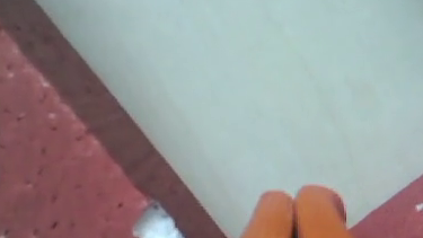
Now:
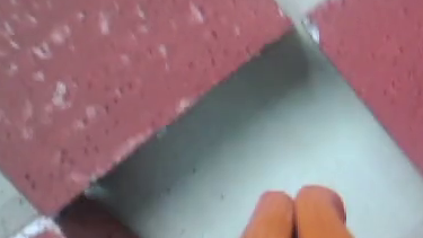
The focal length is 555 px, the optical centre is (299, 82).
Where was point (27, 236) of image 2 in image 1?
out of view
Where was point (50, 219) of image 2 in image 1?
out of view
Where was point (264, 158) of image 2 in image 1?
out of view
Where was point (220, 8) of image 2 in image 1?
out of view
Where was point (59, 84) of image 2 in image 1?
out of view
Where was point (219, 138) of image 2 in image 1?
out of view
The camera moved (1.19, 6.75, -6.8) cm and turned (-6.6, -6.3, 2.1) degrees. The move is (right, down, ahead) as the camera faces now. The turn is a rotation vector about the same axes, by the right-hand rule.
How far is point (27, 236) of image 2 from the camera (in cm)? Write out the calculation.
Same point in image 1: out of view, so can't triangulate
Depth by eye ≈ 21.1 cm
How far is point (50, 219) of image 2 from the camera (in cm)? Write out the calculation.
Same point in image 1: out of view, so can't triangulate
Depth by eye ≈ 21.1 cm
